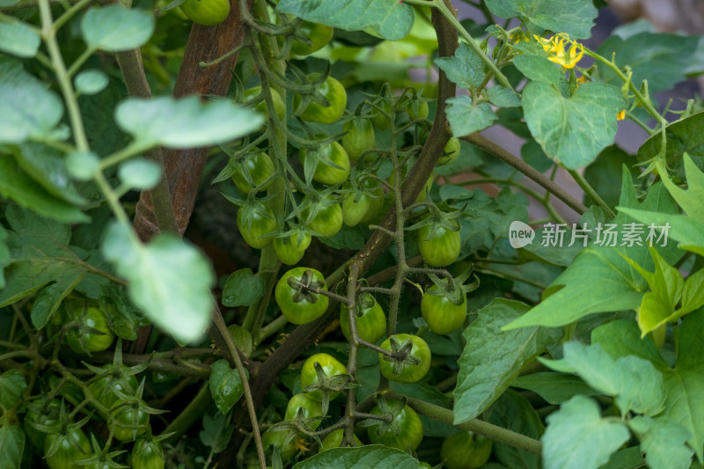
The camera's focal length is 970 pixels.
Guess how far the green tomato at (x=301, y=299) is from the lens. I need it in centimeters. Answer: 49.6 cm
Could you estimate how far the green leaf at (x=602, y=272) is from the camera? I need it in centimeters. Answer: 44.8 cm
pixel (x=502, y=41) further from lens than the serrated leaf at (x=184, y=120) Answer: yes
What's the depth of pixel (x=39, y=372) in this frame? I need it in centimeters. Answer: 56.7 cm
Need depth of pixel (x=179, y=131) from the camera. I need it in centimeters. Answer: 31.2 cm
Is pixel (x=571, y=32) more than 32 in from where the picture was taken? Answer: no
